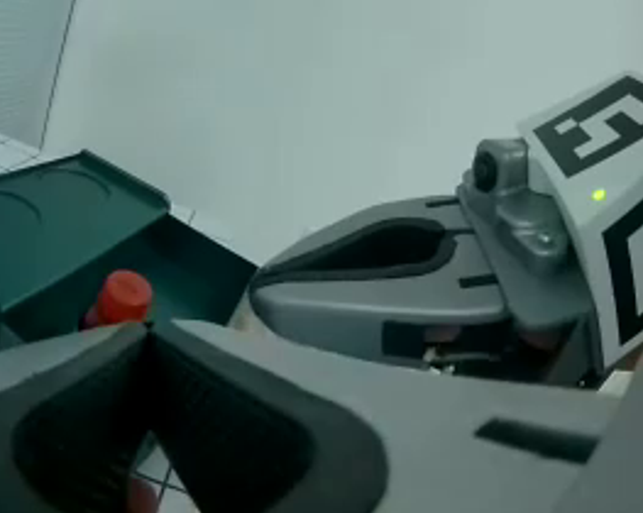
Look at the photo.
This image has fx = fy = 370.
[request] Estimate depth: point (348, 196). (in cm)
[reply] Roughly 122.9 centimeters.
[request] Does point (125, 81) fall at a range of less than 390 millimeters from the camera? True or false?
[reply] false
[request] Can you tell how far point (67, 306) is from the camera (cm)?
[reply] The camera is 25.8 centimeters from point (67, 306).
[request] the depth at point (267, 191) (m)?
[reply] 1.172 meters from the camera.
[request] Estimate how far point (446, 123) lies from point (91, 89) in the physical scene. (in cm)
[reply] About 112.3 centimeters, straight-line.
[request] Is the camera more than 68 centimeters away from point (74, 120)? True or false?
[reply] true
